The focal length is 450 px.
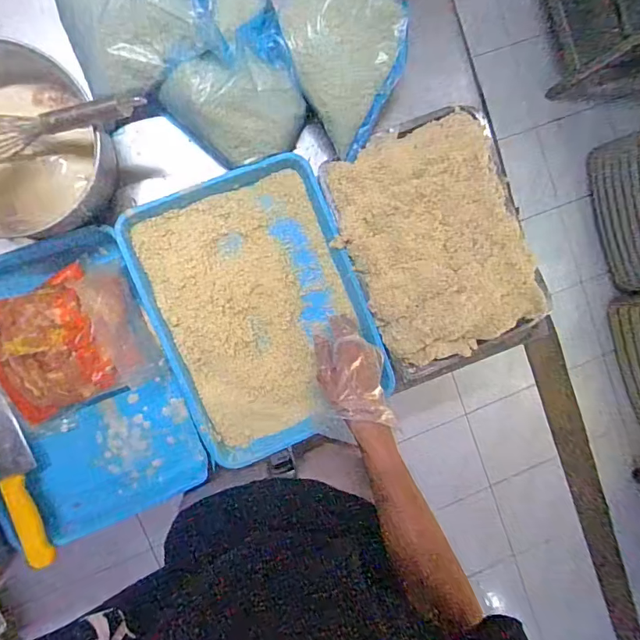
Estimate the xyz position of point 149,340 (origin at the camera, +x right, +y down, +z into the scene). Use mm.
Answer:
(-251, 30, 668)

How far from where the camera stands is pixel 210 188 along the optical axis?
2.201 feet

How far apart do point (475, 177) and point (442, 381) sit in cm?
106.5

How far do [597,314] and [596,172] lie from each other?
0.48 metres

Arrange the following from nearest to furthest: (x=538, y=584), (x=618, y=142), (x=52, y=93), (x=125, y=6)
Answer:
1. (x=125, y=6)
2. (x=52, y=93)
3. (x=618, y=142)
4. (x=538, y=584)

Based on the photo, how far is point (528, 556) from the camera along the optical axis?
1.59m

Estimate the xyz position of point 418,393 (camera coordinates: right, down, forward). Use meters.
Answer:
(0.364, 0.272, 1.675)

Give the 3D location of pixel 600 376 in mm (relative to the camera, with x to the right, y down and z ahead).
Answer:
(972, 196, 1573)

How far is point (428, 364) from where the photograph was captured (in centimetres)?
71.5

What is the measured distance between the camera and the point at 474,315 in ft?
2.18

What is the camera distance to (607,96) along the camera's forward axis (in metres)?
1.41

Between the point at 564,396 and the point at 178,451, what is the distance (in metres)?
1.43

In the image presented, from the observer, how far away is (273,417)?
2.329 ft

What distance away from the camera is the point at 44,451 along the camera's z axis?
26.37 inches

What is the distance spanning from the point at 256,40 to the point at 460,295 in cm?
45.5

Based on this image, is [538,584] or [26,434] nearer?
[26,434]

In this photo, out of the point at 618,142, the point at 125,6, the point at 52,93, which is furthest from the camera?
the point at 618,142

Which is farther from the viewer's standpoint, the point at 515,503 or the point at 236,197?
the point at 515,503

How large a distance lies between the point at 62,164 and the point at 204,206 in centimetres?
19.6

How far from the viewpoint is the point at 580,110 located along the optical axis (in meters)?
1.52

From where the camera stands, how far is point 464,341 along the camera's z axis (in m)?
0.70

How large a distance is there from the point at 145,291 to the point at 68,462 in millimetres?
284

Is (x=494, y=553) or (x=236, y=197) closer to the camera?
(x=236, y=197)
